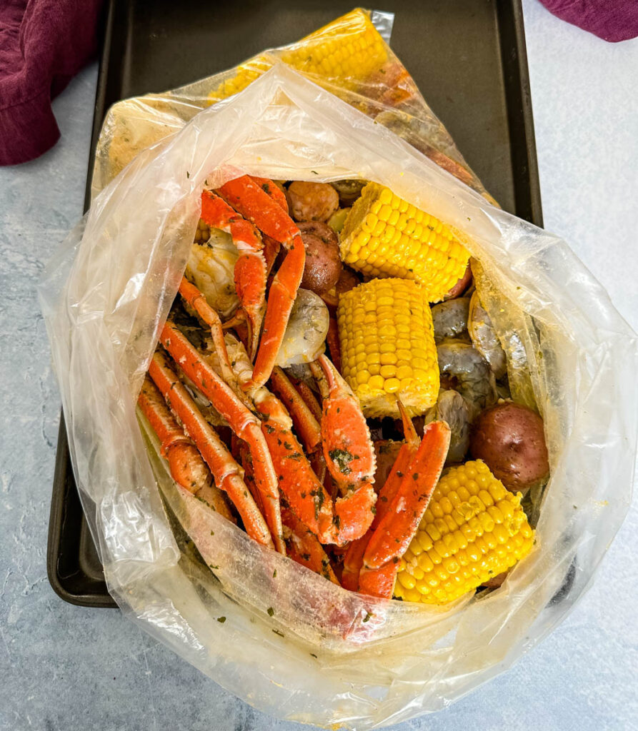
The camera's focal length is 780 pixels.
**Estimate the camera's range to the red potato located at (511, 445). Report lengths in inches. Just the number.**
15

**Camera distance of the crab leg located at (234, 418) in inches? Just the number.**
14

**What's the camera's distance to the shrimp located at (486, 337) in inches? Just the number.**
17

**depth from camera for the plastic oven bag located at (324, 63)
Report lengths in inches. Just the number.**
17

